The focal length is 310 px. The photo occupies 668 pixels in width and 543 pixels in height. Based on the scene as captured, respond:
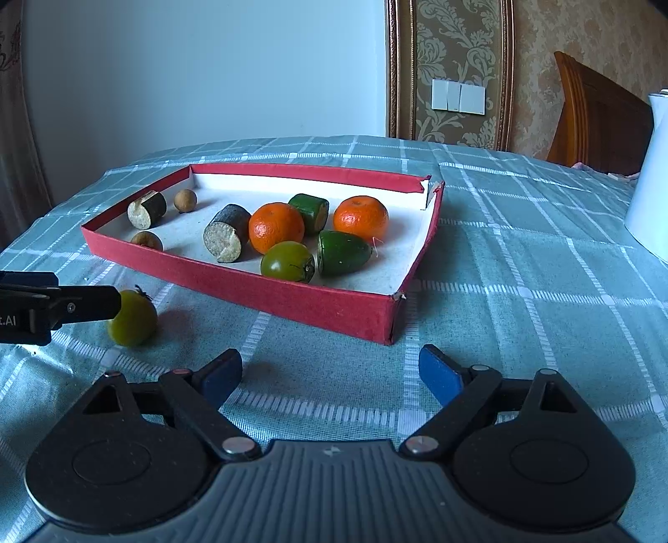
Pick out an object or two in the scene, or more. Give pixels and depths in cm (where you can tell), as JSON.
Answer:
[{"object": "loose green tomato", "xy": [134, 320], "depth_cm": 16.6}, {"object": "white kettle", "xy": [651, 188]}, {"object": "red box", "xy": [272, 293], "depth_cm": 17.5}]

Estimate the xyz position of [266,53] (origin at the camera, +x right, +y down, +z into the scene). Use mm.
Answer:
(-181, -628, 696)

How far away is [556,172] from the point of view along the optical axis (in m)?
0.482

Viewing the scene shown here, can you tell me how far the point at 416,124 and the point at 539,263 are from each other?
27.25 inches

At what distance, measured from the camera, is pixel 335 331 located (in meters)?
0.179

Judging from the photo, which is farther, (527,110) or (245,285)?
(527,110)

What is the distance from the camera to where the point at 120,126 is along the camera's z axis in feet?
2.448

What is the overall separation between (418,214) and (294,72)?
2.315 ft

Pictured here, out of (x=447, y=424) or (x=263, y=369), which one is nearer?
(x=447, y=424)

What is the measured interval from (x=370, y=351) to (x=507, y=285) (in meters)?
0.122

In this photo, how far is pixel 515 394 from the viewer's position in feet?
0.257

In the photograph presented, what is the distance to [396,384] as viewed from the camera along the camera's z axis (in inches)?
5.91

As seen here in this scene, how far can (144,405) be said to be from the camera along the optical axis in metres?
0.077

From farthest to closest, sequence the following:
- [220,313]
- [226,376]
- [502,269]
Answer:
[502,269] > [220,313] > [226,376]

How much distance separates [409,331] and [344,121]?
32.26 inches

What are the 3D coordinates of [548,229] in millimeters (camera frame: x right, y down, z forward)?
(240, -53, 283)

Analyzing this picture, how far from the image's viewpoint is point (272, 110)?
80.1 cm

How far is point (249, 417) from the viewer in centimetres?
13.6
